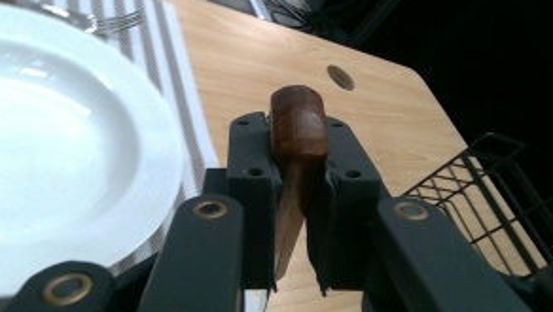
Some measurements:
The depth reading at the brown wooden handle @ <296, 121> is 9.3 cm.
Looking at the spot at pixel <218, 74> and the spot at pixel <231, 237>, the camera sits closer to the spot at pixel <231, 237>.
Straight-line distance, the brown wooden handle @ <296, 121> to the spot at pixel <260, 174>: 1.6 cm.
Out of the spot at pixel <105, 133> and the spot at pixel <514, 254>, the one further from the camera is the spot at pixel <514, 254>.
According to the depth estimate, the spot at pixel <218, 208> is 7.6 cm from the camera.
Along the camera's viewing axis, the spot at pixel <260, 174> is 8.5 cm out.
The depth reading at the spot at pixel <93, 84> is 29.9 cm.
